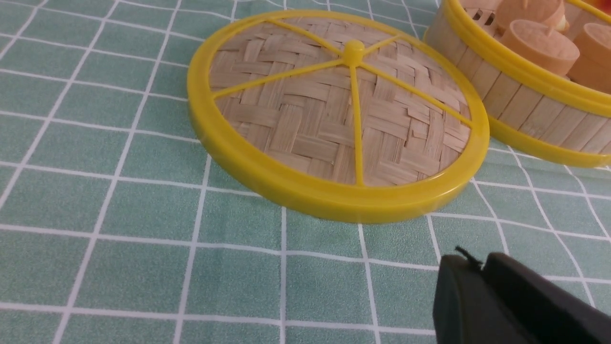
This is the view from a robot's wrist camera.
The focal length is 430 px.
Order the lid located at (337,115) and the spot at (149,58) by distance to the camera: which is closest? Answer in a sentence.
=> The lid located at (337,115) is the nearer one.
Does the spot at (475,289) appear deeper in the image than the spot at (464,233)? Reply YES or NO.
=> NO.
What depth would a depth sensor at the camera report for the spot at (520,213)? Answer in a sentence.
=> That's 30.1 cm.
